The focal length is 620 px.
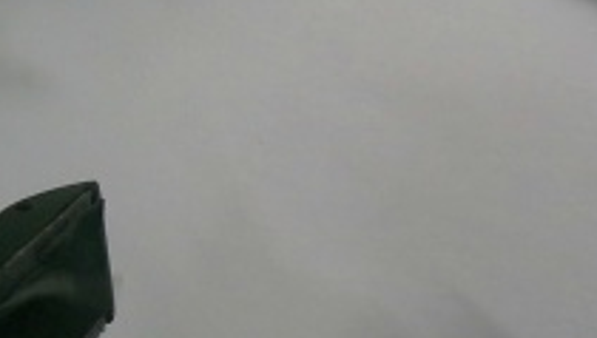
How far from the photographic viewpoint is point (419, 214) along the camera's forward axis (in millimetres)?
156

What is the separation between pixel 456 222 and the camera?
0.153 m

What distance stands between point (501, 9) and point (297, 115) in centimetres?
7.8

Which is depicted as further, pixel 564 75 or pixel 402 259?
pixel 564 75

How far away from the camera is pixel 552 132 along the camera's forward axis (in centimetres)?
16.6

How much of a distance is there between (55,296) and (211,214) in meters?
0.089

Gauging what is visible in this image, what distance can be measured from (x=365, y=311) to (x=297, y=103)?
0.227 feet

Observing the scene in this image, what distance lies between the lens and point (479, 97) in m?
0.177

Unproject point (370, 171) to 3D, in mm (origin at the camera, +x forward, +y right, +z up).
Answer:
(166, 20, -1)

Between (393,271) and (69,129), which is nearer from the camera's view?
(393,271)

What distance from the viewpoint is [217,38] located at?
207 millimetres

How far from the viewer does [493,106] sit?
174 mm

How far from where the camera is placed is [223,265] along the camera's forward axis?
155 millimetres

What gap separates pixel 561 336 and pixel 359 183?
0.204 ft

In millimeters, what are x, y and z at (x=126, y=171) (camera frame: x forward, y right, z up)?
(177, -47, -1)

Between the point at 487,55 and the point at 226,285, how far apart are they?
10.5 centimetres

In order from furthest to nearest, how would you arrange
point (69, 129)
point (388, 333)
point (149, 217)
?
point (69, 129) → point (149, 217) → point (388, 333)

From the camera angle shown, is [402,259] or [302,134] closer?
[402,259]

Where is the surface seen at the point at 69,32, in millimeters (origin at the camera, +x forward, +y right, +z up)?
(218, -78, 47)

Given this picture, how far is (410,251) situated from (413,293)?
0.037 ft

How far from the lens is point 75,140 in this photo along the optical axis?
0.187m

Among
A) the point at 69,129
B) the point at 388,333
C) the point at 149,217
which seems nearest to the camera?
the point at 388,333

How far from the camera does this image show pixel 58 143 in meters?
0.186
